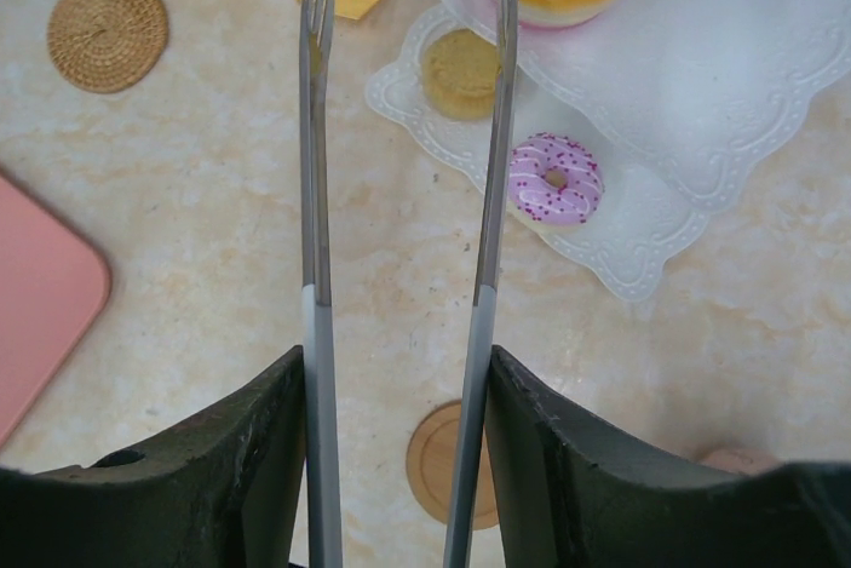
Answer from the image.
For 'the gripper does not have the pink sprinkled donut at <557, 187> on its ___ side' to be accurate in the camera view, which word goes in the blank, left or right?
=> left
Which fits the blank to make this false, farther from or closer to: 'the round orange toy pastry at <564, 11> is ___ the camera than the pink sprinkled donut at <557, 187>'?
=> farther from
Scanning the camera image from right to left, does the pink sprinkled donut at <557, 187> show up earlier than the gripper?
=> yes
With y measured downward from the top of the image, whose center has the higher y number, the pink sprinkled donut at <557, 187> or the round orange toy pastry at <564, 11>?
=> the pink sprinkled donut
